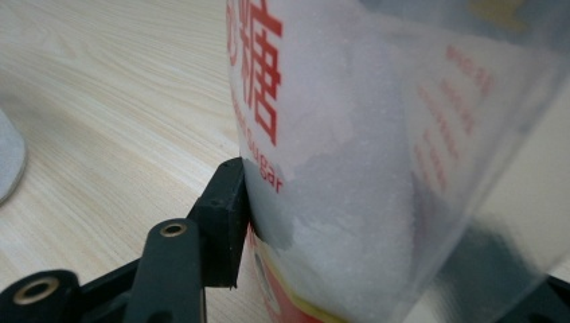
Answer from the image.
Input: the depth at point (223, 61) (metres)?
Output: about 0.299 metres
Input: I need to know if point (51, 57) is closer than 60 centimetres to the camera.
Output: yes
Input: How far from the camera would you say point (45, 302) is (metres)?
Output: about 0.052 metres
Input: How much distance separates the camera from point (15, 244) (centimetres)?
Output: about 14.3 centimetres
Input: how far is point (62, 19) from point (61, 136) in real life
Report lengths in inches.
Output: about 10.2 inches
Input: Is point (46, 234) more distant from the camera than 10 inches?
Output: no
